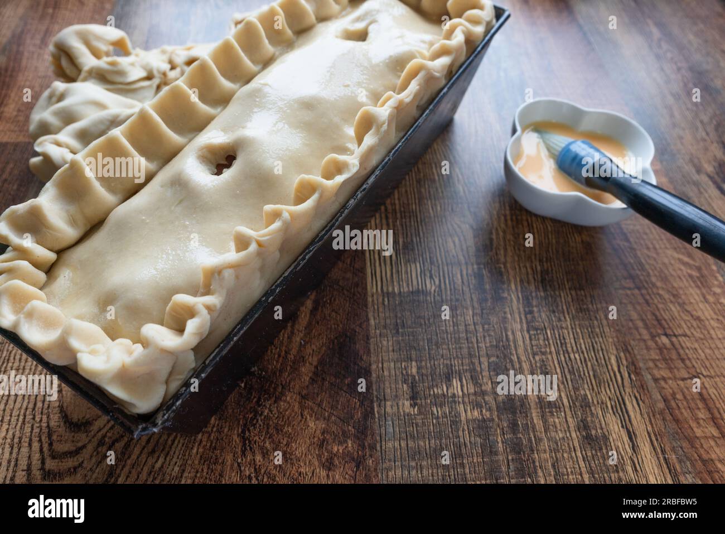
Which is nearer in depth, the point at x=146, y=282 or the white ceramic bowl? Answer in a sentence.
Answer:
Comparing how far the point at x=146, y=282 and the white ceramic bowl are from the camera, the nearer is the point at x=146, y=282.
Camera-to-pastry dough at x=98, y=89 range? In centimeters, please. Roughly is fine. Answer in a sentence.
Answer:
From the viewpoint of this photo, the pastry dough at x=98, y=89 is 54 centimeters away.
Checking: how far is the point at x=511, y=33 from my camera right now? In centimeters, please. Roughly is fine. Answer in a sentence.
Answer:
From the lens, the point at x=511, y=33 is about 67 centimeters away.
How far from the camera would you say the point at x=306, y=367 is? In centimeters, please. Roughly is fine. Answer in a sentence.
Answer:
From the viewpoint of this photo, the point at x=306, y=367 is 49 centimeters away.
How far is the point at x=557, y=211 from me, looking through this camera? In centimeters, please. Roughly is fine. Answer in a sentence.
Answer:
Seen from the camera, the point at x=557, y=211 lies at a depth of 55 centimeters.
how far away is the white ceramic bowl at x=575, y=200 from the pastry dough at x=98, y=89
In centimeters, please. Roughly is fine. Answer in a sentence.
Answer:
A straight line from the pastry dough at x=98, y=89 to the white ceramic bowl at x=575, y=200 would be 32 centimeters long.
